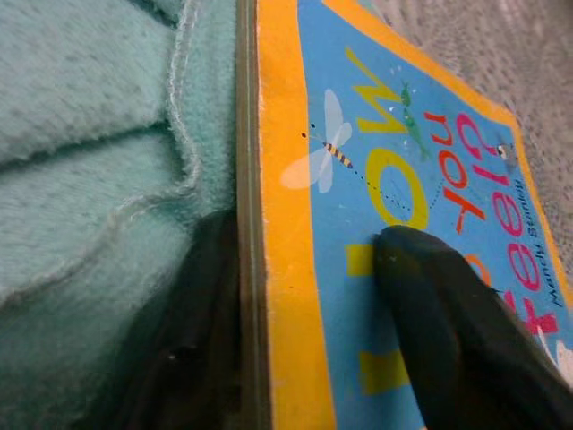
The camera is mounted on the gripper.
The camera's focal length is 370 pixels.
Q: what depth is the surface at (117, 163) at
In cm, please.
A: Approximately 7.8 centimetres
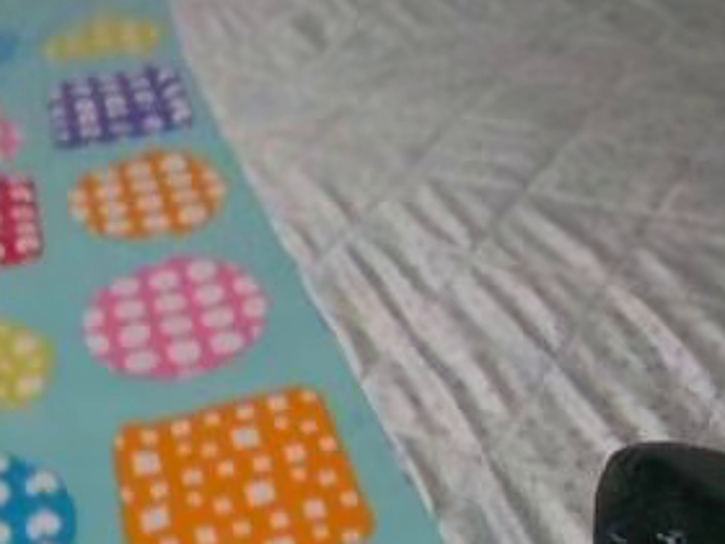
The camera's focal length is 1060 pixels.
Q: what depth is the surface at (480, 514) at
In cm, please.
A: Approximately 55.0 centimetres
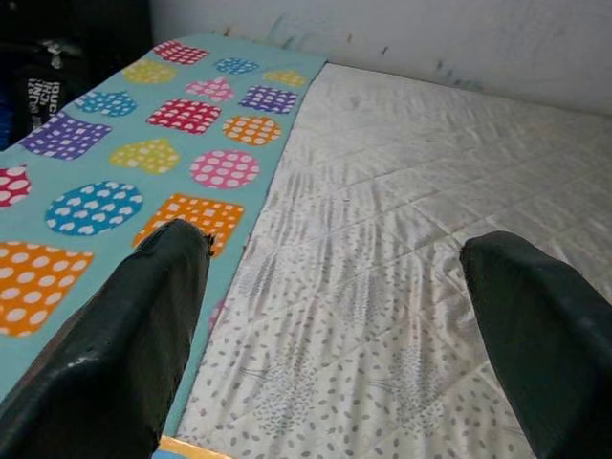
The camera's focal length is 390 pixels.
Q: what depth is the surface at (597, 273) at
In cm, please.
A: Approximately 63.2 centimetres
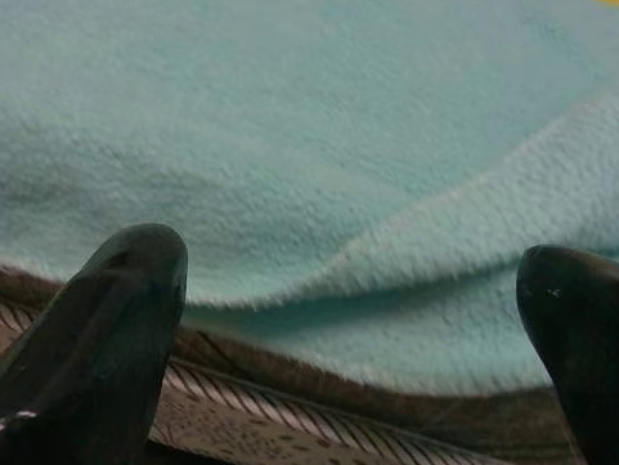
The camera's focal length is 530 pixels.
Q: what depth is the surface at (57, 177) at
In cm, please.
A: Approximately 13.7 centimetres
